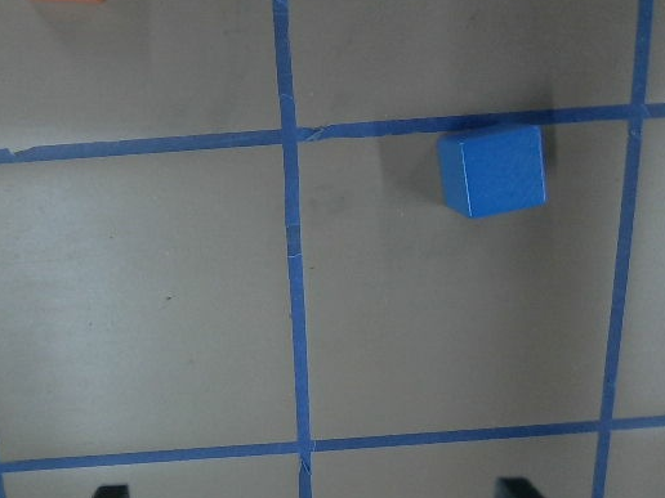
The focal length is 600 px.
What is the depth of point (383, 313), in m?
0.442
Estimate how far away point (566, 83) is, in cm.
39.9
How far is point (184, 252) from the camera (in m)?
0.427
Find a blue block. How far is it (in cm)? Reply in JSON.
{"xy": [491, 166], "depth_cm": 36.4}
